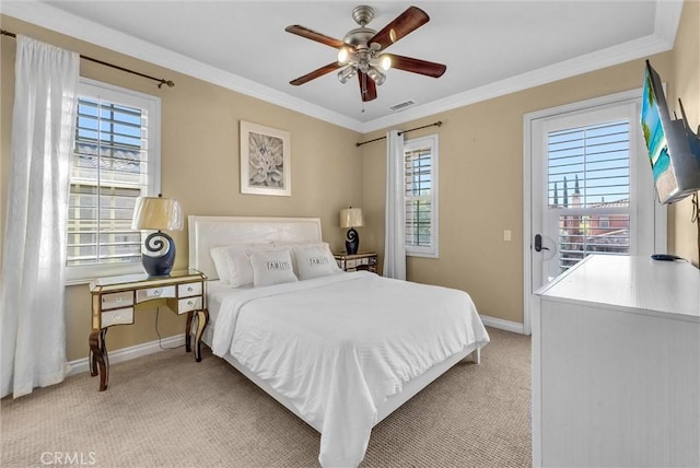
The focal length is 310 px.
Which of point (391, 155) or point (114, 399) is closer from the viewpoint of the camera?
point (114, 399)

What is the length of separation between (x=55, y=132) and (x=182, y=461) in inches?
96.9

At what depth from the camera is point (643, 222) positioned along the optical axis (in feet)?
8.97

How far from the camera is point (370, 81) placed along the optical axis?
99.9 inches

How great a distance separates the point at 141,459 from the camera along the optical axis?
5.26 ft

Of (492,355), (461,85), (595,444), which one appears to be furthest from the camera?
(461,85)

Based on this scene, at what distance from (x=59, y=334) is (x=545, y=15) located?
446 cm

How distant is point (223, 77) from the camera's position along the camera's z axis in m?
3.34

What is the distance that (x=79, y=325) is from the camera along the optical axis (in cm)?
256

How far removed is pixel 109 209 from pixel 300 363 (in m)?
2.26

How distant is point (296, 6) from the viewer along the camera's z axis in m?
2.30

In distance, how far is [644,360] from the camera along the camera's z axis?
79cm

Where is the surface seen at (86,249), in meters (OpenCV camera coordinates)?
(-2.20, 0.13, 2.57)

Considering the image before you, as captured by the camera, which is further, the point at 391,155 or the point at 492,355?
the point at 391,155

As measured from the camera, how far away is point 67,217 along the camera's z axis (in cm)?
239

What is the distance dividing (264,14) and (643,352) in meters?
2.94

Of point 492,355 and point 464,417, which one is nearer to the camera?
point 464,417

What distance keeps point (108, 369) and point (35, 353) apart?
474 mm

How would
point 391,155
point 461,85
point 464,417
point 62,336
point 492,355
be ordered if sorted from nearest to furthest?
point 464,417, point 62,336, point 492,355, point 461,85, point 391,155

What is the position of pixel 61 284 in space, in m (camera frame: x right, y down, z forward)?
(-2.19, 0.39, 2.34)

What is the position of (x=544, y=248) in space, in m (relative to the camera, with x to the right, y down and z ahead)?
(2.07, 0.16, 3.28)

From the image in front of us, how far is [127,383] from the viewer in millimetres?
2373

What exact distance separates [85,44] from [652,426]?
3995 millimetres
